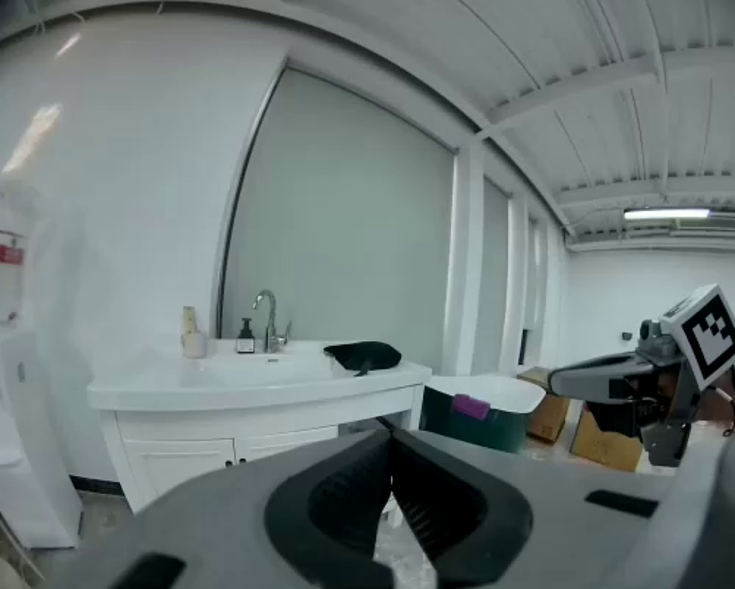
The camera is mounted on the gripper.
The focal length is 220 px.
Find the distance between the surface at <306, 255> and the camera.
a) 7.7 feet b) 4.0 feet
b)

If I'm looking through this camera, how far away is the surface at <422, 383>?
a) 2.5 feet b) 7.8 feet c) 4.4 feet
a)

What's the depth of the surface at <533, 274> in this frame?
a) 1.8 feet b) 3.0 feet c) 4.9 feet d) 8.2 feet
d)

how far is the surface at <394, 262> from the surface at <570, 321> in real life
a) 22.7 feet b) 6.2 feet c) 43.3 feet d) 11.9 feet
d)

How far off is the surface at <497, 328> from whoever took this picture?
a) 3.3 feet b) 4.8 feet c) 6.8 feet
c)

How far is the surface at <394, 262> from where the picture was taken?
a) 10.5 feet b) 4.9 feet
b)

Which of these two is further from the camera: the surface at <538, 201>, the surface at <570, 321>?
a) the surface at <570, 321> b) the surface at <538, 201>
a)

